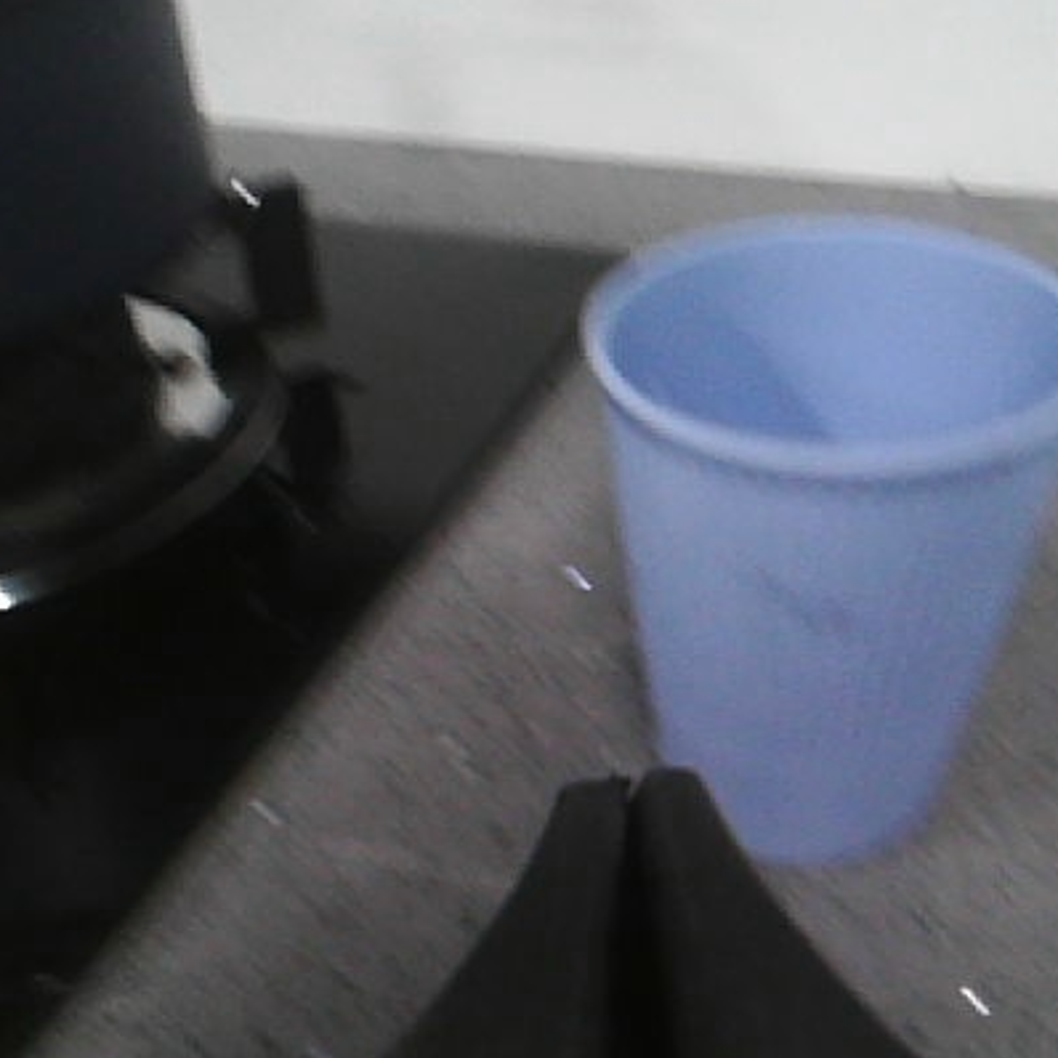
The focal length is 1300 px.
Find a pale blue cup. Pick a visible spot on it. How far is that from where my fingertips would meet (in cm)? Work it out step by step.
Where the fingertips would meet: at (647, 873), depth ~ 11.7 cm
Pale blue cup: at (851, 400), depth ~ 25.3 cm
Ahead = object depth - fingertip depth = 25.3 - 11.7 = 13.6 cm
Right of the fingertips ~ 4.0 cm
Down from the fingertips ~ -5.5 cm
Straight-line distance = sqrt(ahead**2 + right**2 + down**2) = sqrt(13.6**2 + 4.0**2 + (-5.5)**2) = 15.2 cm
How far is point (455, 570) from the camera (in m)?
0.335
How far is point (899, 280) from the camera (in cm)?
24.3
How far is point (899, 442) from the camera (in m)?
0.249
